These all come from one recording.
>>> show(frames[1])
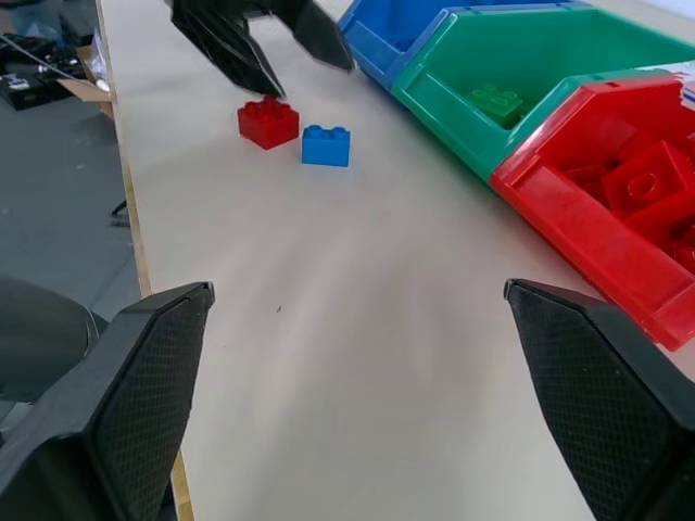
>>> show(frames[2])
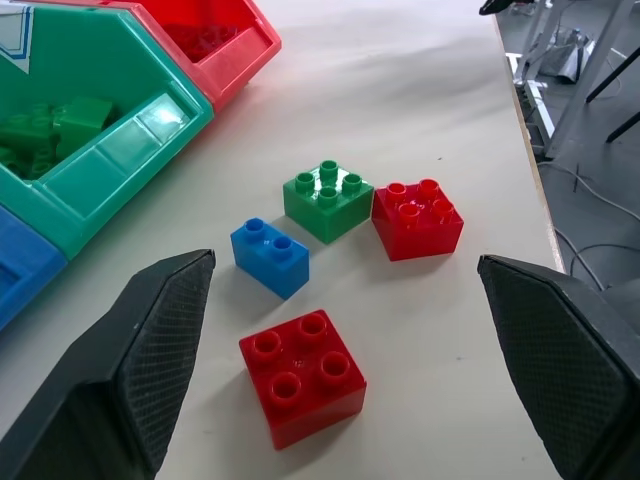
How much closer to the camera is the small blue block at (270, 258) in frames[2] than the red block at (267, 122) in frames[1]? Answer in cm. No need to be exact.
13

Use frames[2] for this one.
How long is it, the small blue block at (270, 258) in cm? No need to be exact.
4

